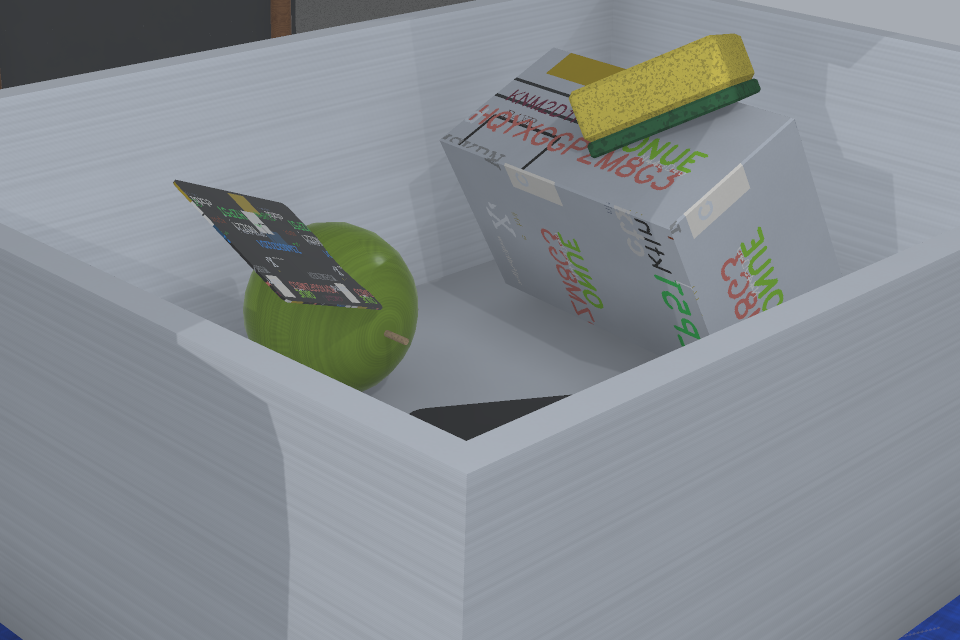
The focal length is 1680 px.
The z-distance from the camera to pixel 806,304 is 40.6cm.
The range from the camera to the card near 278,248 is 54.7cm.
Of pixel 166,485 and the sponge near 663,92, the more distant from the viewpoint is the sponge near 663,92.
The z-distance from the camera to pixel 855,41 is 68.6cm.
The sponge near 663,92 and the box near 642,210 sit about 5.0cm from each other.
The range from the camera to the box near 642,210 is 58.5cm.
